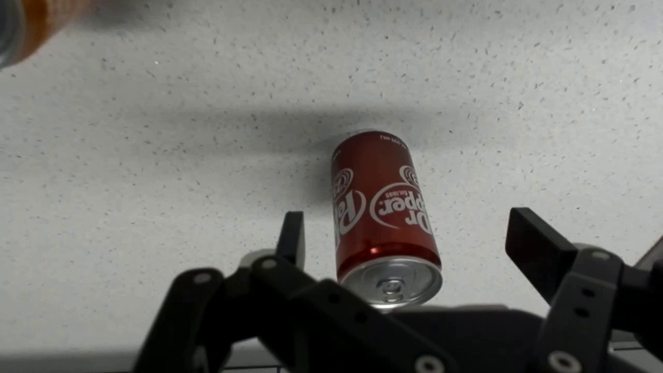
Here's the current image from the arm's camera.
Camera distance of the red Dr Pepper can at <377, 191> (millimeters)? 212 millimeters
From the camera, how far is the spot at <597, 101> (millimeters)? 249 millimeters
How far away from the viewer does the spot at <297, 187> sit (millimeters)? 291 millimeters
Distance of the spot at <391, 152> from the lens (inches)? 9.4 inches
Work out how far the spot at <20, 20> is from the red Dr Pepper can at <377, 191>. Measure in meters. 0.163 meters
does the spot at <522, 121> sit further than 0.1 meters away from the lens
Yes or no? yes
